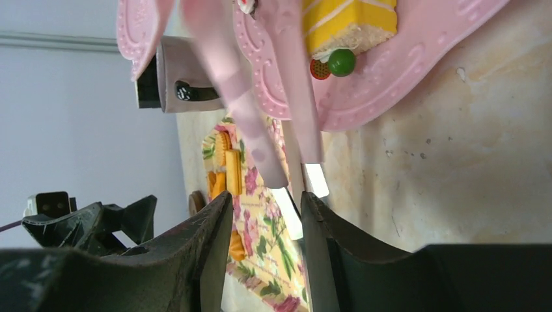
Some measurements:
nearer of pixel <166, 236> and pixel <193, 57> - Pixel <166, 236>
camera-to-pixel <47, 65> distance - 76.3 centimetres
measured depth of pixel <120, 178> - 78.4 centimetres
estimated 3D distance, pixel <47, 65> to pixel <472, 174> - 99.3 centimetres
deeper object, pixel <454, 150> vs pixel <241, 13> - Pixel <241, 13>
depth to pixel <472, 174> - 11.5 centimetres
